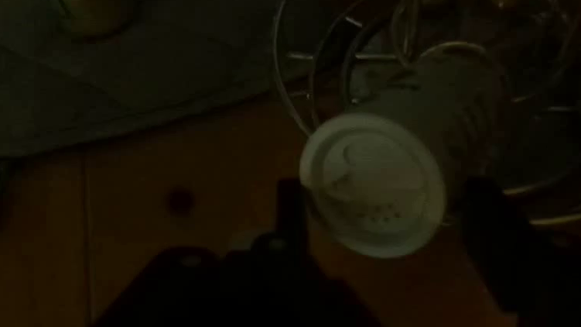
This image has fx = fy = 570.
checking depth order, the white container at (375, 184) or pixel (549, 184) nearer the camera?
The white container at (375, 184).
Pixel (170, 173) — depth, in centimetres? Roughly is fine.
Roughly 26 cm.
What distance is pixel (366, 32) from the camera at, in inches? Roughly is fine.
Roughly 11 in.
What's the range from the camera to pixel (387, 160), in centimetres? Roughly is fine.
Roughly 15 cm.
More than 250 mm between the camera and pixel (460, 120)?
No.
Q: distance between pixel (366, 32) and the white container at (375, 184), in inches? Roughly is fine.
Roughly 6 in.
